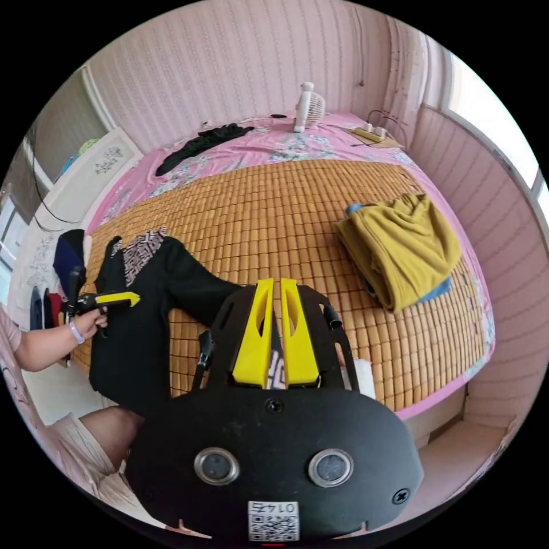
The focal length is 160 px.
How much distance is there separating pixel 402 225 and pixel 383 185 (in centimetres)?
33.8

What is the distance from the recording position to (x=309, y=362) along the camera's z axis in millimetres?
63

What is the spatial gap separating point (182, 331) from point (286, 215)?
0.460m

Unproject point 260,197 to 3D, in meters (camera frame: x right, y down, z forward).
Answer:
(-0.054, -0.301, 0.534)

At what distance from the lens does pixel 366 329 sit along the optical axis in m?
0.332

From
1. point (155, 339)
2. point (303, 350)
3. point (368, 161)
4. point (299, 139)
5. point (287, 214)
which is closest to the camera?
point (303, 350)

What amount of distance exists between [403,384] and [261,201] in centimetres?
69.1

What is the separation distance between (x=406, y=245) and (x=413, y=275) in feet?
0.286

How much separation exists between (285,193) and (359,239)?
320 millimetres

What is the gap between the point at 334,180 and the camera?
1.763ft

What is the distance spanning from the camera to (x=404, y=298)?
275 millimetres

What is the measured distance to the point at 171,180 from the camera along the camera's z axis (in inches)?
28.28

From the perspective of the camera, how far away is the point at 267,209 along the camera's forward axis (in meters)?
0.505

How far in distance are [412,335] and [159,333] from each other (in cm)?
68.7

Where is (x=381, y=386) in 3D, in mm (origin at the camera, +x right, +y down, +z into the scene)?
(248, 246, 274)

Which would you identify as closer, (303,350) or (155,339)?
(303,350)

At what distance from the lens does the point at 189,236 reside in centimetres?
50.6

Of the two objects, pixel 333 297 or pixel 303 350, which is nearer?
pixel 303 350

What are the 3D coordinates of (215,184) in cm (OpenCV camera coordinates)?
(-26.4, -42.4, 60.9)

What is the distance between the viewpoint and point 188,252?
473 mm

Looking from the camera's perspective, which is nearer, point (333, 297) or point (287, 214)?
point (333, 297)

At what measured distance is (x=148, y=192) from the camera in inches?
28.19

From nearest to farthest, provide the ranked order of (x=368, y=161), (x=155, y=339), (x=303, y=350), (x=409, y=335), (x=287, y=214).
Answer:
1. (x=303, y=350)
2. (x=409, y=335)
3. (x=155, y=339)
4. (x=287, y=214)
5. (x=368, y=161)
